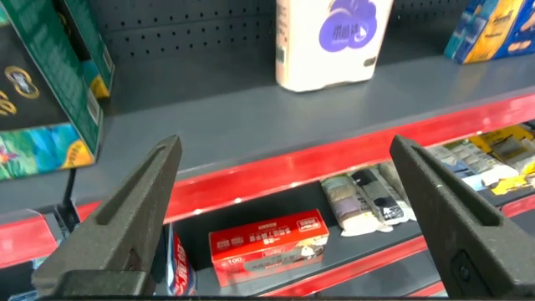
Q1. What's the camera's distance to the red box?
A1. The red box has a depth from the camera of 53.6 cm.

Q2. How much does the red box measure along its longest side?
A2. The longest visible dimension of the red box is 23.4 cm.

